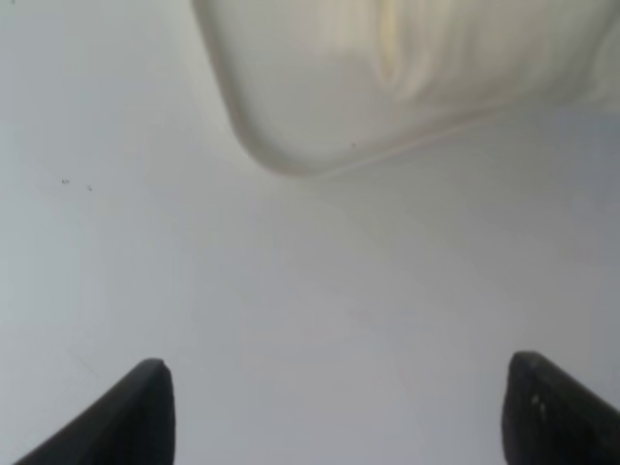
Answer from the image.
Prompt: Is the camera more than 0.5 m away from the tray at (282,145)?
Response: Nope.

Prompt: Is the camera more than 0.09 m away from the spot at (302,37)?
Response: Yep.

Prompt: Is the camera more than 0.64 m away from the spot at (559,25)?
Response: Nope.

